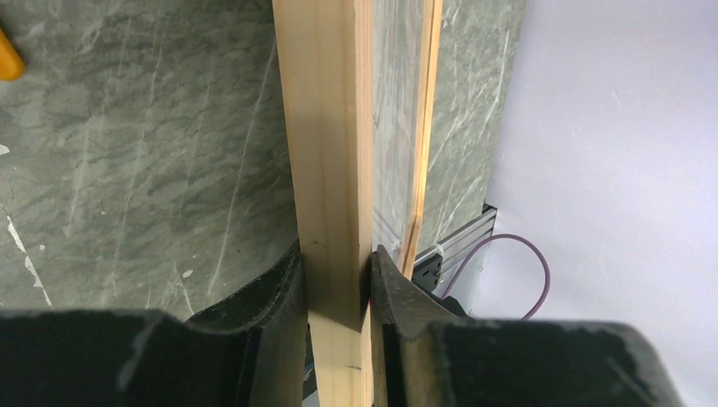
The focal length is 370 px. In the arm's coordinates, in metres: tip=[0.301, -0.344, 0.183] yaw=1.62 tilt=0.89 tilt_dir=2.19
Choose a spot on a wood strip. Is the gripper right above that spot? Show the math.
Wood strip: pixel (323, 27)
Where the gripper would land: (177, 155)
Gap right in the image ≈ -0.021 m, after correcting for the viewing angle (in raw pixels, the point is right of the landing spot)
Gap up in the image ≈ 0.081 m
Image right, in the arm's axes = (cos(yaw), sin(yaw)) = (cos(1.62), sin(1.62)) = (-0.049, 0.999)
Image up, in the arm's axes = (-sin(yaw), cos(yaw)) = (-0.999, -0.049)
Move = gap right × image right + gap up × image up = -0.021 × (-0.049, 0.999) + 0.081 × (-0.999, -0.049) = (-0.080, -0.025) m
Goal = tip + move = (0.301, -0.344) + (-0.080, -0.025) = (0.221, -0.369) m
Length of the move = √((-0.080)² + (-0.025)²) = 0.084 m
Lined up (within 0.02 m)? 0.084 ≥ 0.02, so no
